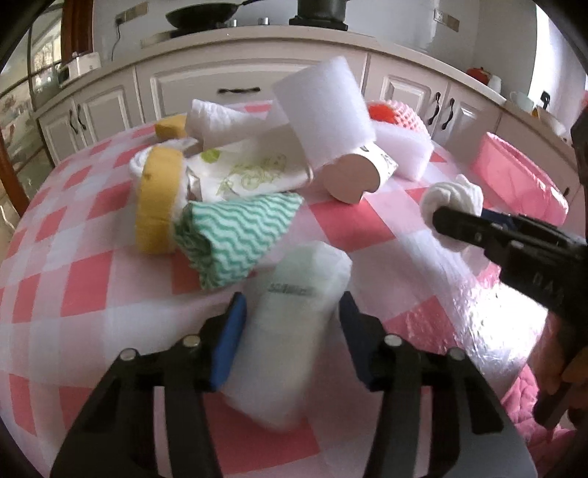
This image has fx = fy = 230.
Q1. depth of the surface at [146, 253]
Measure in millimetres. A rough figure will do.
A1. Around 148 millimetres.

Q2. camera to the surface at [294, 113] distance pls
Measure in millimetres. A rough figure will do.
A2. 132 millimetres from the camera.

Q3. Tell me how far it is between the surface at [441, 116] and the surface at [477, 283]. Measure in millimetres. A rough figure will do.
A3. Straight line: 730 millimetres.

Q4. How long would a straight line from the surface at [266, 383] to the surface at [146, 253] be? Measure in millimetres. A rough figure will do.
A4. 131 millimetres

Q5. Work out how far the surface at [477, 283] is from the camera's viewpoint. Measure in millimetres. A rough figure will do.
A5. The depth is 147 millimetres.

Q6. What's the distance from my viewpoint to the surface at [266, 383]? Measure in millimetres. A rough figure will do.
A6. Roughly 82 millimetres from the viewpoint.

Q7. What depth would a depth sensor at the camera report for the surface at [446, 245]? Measure in millimetres. A rough figure will do.
A7. Roughly 137 millimetres from the viewpoint.

Q8. depth from camera for the surface at [412, 86]
Measure in millimetres. A rough figure will do.
A8. I'd say 515 millimetres.

